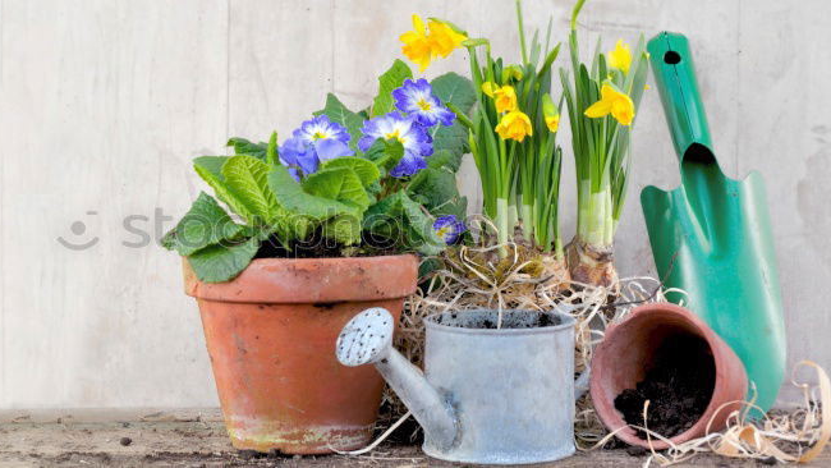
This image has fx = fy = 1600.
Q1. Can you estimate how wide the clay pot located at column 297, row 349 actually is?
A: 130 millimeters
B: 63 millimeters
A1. A

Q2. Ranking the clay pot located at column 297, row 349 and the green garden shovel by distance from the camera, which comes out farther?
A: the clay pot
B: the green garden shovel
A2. B

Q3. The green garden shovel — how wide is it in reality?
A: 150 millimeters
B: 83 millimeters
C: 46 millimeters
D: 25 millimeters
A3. B

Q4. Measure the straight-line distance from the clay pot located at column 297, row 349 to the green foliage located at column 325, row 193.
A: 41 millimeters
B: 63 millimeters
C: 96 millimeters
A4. C

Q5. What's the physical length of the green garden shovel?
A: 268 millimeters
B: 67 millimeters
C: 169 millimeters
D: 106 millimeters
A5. A

